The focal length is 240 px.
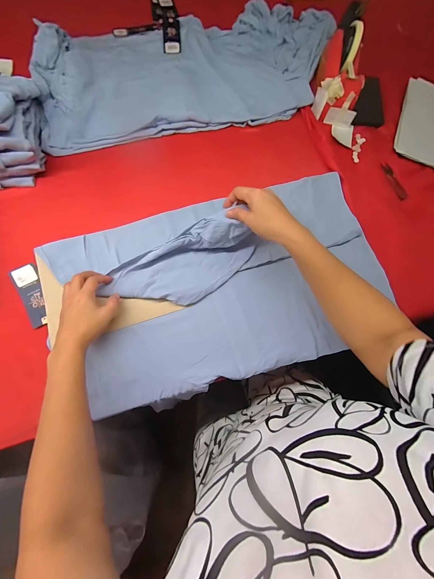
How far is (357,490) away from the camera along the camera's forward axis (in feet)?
0.601

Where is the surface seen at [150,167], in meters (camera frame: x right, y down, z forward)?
(-0.154, -0.283, 0.541)

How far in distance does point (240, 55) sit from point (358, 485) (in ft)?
2.885

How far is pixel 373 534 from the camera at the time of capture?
15.6cm

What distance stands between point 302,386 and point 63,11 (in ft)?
4.601

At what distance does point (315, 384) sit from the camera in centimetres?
52.9

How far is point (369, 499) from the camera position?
174 millimetres

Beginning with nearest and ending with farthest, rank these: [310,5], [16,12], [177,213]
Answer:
1. [177,213]
2. [310,5]
3. [16,12]

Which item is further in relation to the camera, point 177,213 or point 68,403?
point 177,213

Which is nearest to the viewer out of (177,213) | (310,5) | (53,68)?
(177,213)

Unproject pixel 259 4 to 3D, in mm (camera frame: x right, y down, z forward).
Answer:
(112, -759, 620)

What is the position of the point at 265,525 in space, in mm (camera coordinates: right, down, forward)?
(38, 188, 193)

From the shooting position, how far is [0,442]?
1.380ft

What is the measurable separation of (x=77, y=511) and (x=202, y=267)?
36.0cm

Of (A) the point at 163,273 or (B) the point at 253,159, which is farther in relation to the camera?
(B) the point at 253,159

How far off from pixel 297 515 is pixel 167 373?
10.74 inches

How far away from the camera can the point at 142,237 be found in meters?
0.475

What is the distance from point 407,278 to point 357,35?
0.537 meters

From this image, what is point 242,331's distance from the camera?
1.431 ft

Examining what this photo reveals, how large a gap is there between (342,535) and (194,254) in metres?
0.399

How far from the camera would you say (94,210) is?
518mm

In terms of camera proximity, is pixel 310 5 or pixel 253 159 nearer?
pixel 253 159

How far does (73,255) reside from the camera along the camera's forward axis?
0.456 meters
